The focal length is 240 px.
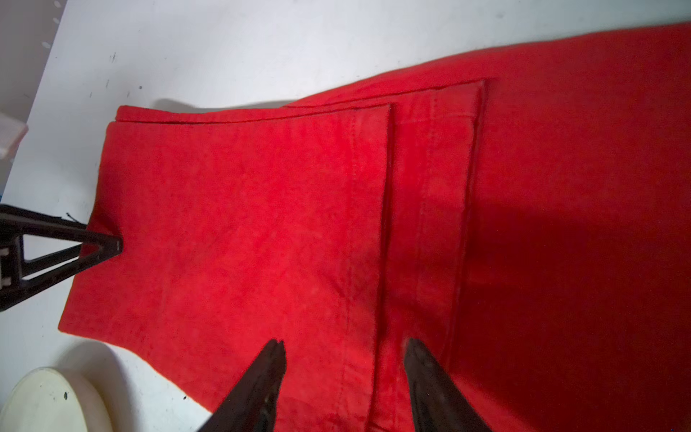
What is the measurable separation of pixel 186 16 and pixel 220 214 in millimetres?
256

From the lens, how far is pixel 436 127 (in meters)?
0.12

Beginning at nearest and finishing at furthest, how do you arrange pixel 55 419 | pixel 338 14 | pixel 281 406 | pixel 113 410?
pixel 281 406 < pixel 338 14 < pixel 113 410 < pixel 55 419

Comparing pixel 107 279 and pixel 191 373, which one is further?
pixel 107 279

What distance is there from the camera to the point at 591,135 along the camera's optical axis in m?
0.10

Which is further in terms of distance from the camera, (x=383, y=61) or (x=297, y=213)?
(x=383, y=61)

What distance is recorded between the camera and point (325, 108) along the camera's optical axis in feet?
0.50

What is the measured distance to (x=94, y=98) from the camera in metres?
0.34

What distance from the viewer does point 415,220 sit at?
0.12 m

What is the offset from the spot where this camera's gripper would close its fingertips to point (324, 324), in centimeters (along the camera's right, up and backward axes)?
(-1.0, -0.9, -4.2)

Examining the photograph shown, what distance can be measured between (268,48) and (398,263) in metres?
0.21

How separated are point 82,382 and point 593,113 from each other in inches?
16.06

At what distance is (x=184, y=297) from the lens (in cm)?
18.3

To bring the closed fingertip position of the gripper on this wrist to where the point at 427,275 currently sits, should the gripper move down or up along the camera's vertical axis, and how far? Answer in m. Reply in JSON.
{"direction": "up", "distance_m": 0.022}

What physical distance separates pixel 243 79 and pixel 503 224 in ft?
0.78

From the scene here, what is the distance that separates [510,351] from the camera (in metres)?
0.10

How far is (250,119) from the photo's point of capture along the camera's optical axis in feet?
0.59

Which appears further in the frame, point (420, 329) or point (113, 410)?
point (113, 410)

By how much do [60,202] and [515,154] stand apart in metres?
0.51

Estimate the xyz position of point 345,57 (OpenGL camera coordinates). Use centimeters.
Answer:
(0.1, 11.3, -18.8)

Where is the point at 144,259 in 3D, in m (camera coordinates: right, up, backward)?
(-0.178, -0.039, -0.216)

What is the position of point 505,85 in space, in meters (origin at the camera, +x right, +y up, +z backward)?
(0.076, 0.056, -0.113)

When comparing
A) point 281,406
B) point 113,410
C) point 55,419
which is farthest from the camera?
point 55,419

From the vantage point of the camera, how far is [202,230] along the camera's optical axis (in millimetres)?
186

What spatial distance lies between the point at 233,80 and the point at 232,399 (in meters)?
0.25

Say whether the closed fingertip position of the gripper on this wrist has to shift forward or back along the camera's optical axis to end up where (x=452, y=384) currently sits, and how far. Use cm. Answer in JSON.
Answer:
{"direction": "back", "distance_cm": 2.5}

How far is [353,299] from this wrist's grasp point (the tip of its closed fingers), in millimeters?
37
